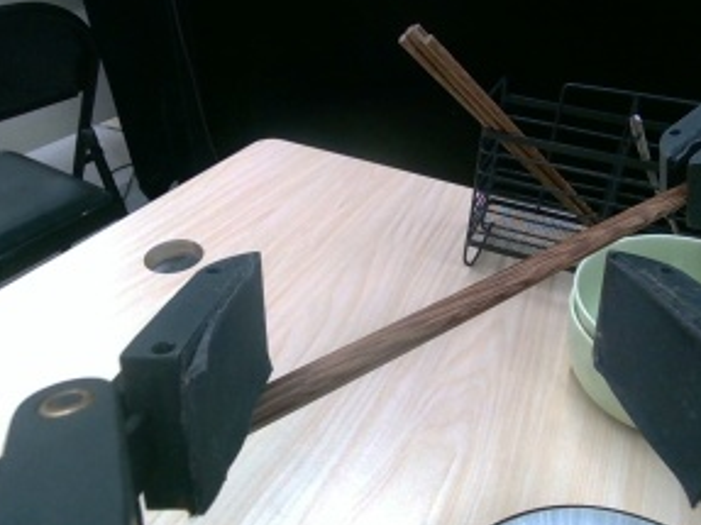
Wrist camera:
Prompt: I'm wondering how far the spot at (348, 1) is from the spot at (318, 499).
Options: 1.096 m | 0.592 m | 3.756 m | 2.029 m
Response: 1.096 m

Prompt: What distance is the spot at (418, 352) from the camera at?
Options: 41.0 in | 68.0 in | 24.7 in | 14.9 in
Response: 14.9 in

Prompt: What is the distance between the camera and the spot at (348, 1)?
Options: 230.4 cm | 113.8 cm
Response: 113.8 cm

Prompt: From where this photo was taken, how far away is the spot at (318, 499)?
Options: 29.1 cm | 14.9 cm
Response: 29.1 cm

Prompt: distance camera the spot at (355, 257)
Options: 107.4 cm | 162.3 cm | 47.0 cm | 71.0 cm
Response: 47.0 cm

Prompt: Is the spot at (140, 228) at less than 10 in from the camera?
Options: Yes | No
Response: No

